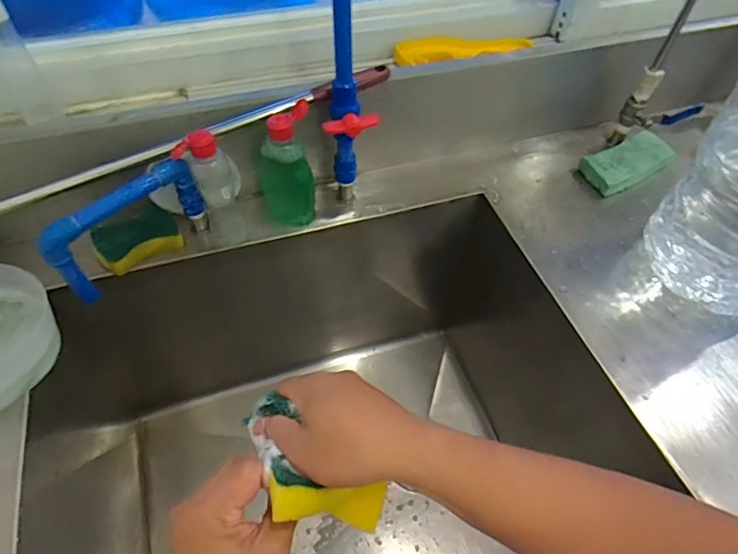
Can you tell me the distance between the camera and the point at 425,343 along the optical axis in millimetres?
999

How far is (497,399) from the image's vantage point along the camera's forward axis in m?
0.86

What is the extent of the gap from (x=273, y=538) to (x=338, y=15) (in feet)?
1.54

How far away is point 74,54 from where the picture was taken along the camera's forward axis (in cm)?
58.8

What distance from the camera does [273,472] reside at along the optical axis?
31.5 centimetres

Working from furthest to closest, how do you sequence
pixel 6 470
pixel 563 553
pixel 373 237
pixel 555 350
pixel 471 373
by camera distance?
pixel 373 237 → pixel 471 373 → pixel 555 350 → pixel 6 470 → pixel 563 553

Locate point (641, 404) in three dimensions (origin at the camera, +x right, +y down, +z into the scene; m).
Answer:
(0.295, 0.138, 0.530)

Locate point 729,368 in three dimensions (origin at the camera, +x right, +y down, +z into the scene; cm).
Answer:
(41.3, 10.5, 56.0)

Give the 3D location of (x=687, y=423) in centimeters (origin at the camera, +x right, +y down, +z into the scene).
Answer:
(33.9, 15.6, 52.1)

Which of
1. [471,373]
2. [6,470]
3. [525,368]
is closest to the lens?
[6,470]

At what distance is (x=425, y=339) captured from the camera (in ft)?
3.29

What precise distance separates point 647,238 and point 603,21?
36.4cm

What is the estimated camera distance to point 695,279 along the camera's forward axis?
577mm

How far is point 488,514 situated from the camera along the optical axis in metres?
0.29

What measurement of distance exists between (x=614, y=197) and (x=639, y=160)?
0.08 meters

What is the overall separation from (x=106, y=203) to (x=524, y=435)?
69.9 centimetres

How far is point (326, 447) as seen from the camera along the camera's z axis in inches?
11.99

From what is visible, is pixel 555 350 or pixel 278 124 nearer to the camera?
pixel 278 124

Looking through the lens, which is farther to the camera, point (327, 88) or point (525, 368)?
point (525, 368)

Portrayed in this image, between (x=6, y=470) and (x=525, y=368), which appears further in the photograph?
(x=525, y=368)

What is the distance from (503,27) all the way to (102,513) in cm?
93.3

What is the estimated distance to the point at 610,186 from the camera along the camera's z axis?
71.7cm

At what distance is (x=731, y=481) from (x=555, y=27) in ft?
2.08
